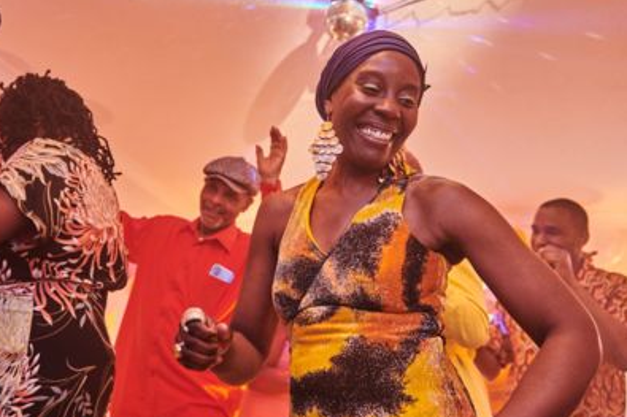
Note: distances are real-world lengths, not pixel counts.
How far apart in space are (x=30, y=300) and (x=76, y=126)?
22.0 inches

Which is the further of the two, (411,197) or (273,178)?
(273,178)

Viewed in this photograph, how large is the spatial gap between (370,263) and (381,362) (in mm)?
149

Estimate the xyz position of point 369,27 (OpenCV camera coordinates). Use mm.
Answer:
(296, -973, 3849)

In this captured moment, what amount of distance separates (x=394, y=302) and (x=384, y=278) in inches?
1.5

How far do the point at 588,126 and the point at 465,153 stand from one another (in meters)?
0.96

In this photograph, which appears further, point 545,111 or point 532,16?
point 545,111

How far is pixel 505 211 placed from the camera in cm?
734

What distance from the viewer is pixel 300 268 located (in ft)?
3.86

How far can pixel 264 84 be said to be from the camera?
188 inches

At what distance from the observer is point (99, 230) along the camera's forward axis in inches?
66.9

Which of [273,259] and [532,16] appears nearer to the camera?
[273,259]

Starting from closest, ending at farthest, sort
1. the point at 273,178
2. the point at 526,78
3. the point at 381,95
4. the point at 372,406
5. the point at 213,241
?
the point at 372,406 → the point at 381,95 → the point at 273,178 → the point at 213,241 → the point at 526,78

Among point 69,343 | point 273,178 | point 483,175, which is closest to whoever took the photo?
point 69,343

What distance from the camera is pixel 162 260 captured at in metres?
3.32

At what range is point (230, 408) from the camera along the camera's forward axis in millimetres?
3139

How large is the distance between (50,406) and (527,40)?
3.51 meters

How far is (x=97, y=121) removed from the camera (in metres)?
5.50

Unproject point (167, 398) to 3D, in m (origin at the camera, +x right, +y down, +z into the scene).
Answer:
(-0.60, 0.79, 2.92)

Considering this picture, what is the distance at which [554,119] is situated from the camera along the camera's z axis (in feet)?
17.2

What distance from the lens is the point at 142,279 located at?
3360mm

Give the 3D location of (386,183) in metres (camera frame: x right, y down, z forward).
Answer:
(0.12, -0.04, 1.24)

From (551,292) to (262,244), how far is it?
556 mm
